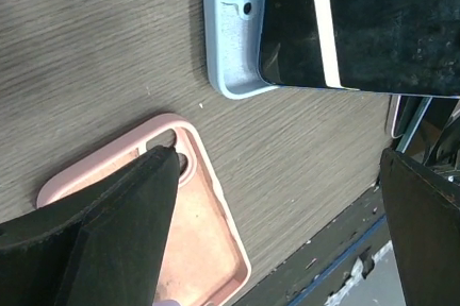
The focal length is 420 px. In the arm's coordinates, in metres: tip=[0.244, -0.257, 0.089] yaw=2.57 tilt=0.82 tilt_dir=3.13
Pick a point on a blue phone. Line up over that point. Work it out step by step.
Blue phone: pixel (356, 21)
Where the gripper would land: (172, 85)
Error right in the picture: about 0.079 m
Error up in the picture: about 0.025 m
Picture right, in the arm's axes = (cos(yaw), sin(yaw)) = (cos(2.57), sin(2.57)) = (-0.841, 0.541)
Picture up, in the arm's axes = (-sin(yaw), cos(yaw)) = (-0.541, -0.841)
Move = error right * picture right + error up * picture up = 0.079 * (-0.841, 0.541) + 0.025 * (-0.541, -0.841) = (-0.080, 0.022) m
Target = tip + move = (0.244, -0.257) + (-0.080, 0.022) = (0.164, -0.235) m
Length of the move = sqrt((-0.080)^2 + 0.022^2) = 0.083 m
Lined up already (within 0.02 m)? 0.083 >= 0.02, so no
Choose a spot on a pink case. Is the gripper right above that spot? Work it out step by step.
Pink case: pixel (204, 268)
Where the gripper would land: (172, 85)
Error right in the picture: about 0.005 m
Error up in the picture: about -0.130 m
Picture right, in the arm's axes = (cos(yaw), sin(yaw)) = (cos(2.57), sin(2.57)) = (-0.841, 0.541)
Picture up, in the arm's axes = (-sin(yaw), cos(yaw)) = (-0.541, -0.841)
Move = error right * picture right + error up * picture up = 0.005 * (-0.841, 0.541) + (-0.130) * (-0.541, -0.841) = (0.066, 0.112) m
Target = tip + move = (0.244, -0.257) + (0.066, 0.112) = (0.310, -0.145) m
Length of the move = sqrt(0.066^2 + 0.112^2) = 0.130 m
Lined up (within 0.02 m)? 0.130 >= 0.02, so no
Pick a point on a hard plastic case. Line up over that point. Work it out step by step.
Hard plastic case: pixel (233, 30)
Where the gripper would land: (172, 85)
Error right in the picture: about 0.034 m
Error up in the picture: about 0.022 m
Picture right, in the arm's axes = (cos(yaw), sin(yaw)) = (cos(2.57), sin(2.57)) = (-0.841, 0.541)
Picture up, in the arm's axes = (-sin(yaw), cos(yaw)) = (-0.541, -0.841)
Move = error right * picture right + error up * picture up = 0.034 * (-0.841, 0.541) + 0.022 * (-0.541, -0.841) = (-0.040, 0.000) m
Target = tip + move = (0.244, -0.257) + (-0.040, 0.000) = (0.204, -0.257) m
Length of the move = sqrt((-0.040)^2 + 0.000^2) = 0.040 m
Lined up already (within 0.02 m)? 0.040 >= 0.02, so no
